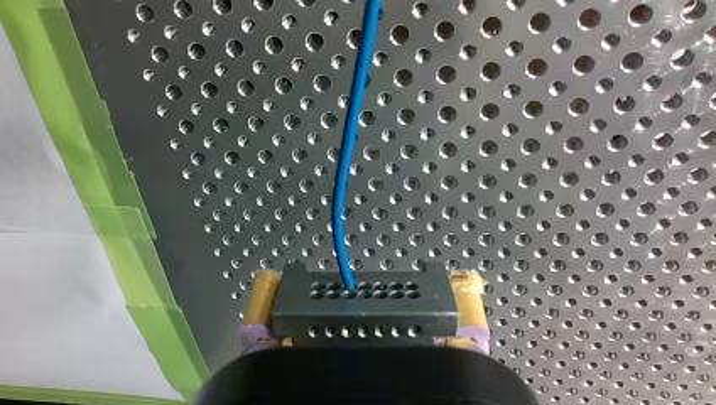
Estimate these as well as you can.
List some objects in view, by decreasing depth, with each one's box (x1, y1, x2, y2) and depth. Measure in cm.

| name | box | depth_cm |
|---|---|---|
| white paper sheet | [0, 29, 181, 400] | 41.2 |
| green tape | [0, 0, 208, 403] | 25.7 |

